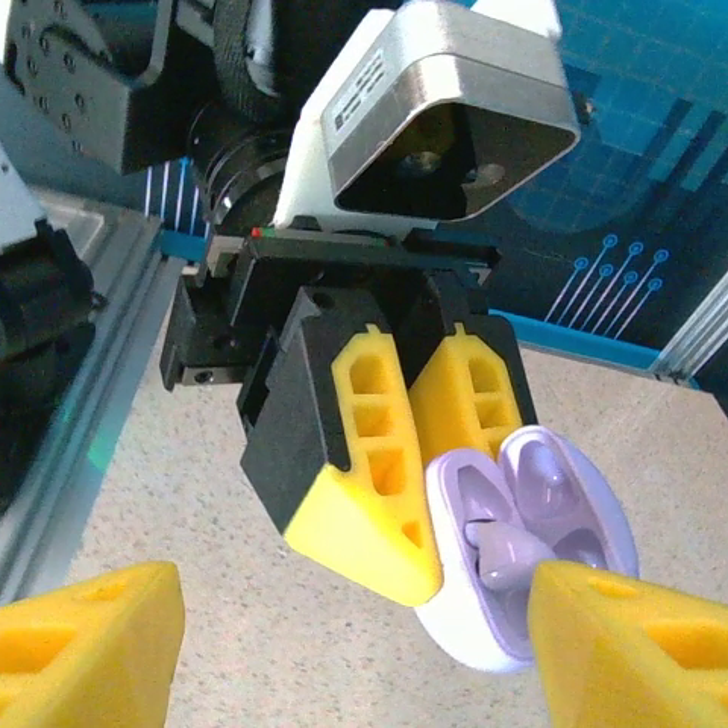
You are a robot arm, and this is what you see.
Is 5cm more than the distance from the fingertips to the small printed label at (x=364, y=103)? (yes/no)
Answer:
no
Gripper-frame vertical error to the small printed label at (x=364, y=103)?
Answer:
6.8cm up
